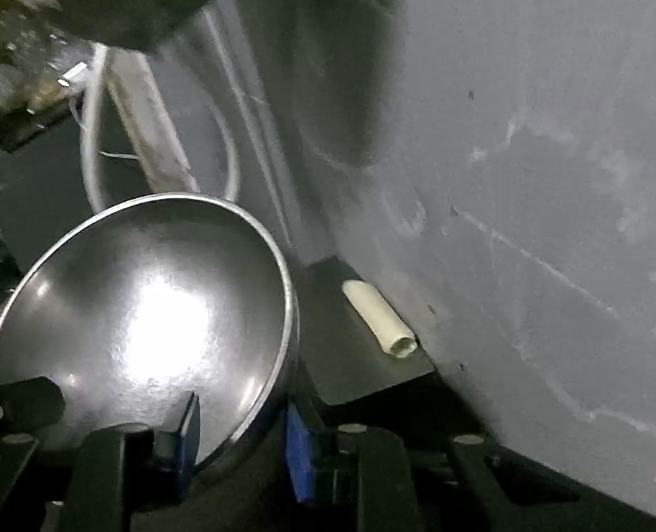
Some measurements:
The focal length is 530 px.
Guess how far the spot at (282, 347) is from the lens. [meters] -> About 0.15 meters
I need to know: is the spot at (212, 265) nearer the camera than the spot at (228, 412) is? Yes or no? -> No
Distance between the spot at (222, 517) and the spot at (203, 278) please
[meters] -> About 0.18 meters
